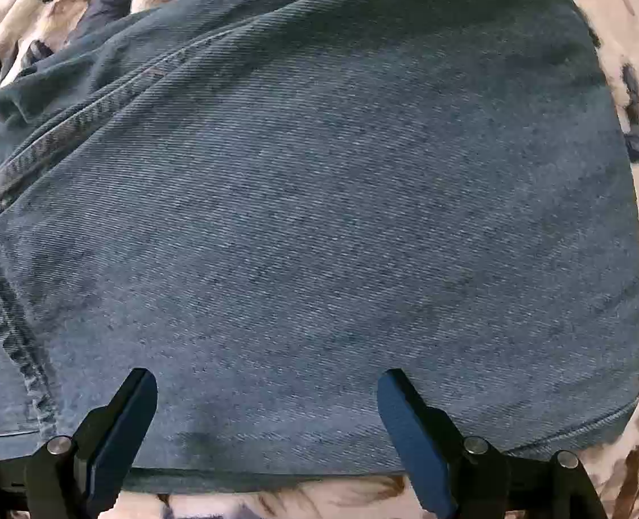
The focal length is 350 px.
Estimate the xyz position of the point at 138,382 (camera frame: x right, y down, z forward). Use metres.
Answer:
(-0.057, 0.039, 0.095)

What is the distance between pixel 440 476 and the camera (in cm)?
6.5

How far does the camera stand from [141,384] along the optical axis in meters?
0.096

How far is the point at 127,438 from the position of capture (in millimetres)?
77

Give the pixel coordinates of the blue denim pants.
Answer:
[302,213]

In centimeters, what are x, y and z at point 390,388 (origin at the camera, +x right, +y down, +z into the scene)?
(2.4, 4.2, 10.7)

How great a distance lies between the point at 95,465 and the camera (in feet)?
0.186

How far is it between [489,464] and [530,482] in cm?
1.5

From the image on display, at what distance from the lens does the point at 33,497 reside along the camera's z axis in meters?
0.039

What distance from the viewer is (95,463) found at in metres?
0.057

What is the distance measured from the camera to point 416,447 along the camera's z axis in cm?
8.2

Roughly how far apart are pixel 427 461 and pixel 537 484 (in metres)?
0.031

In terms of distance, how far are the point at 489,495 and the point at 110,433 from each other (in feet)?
0.298

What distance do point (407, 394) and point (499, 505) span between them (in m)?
0.051

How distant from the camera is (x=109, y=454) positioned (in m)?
0.065
